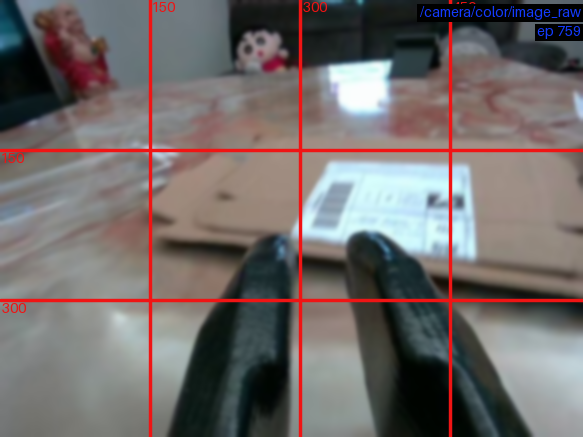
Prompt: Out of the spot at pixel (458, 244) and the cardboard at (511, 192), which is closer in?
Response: I'd say the spot at pixel (458, 244).

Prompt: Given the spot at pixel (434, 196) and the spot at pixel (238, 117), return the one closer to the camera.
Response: The spot at pixel (434, 196), by the look of it.

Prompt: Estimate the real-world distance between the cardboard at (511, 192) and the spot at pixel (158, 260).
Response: Roughly 222 mm.

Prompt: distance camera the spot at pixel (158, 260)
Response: Its depth is about 226 mm.

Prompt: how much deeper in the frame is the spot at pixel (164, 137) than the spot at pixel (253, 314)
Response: Estimated 392 mm.

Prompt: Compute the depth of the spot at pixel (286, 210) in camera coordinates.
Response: Estimated at 240 mm.

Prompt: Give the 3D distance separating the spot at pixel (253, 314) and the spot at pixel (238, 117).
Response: About 469 mm, straight-line.

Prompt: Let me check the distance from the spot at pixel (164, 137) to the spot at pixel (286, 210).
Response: ~281 mm

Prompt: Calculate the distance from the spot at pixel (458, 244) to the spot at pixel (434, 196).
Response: The distance is about 51 mm.

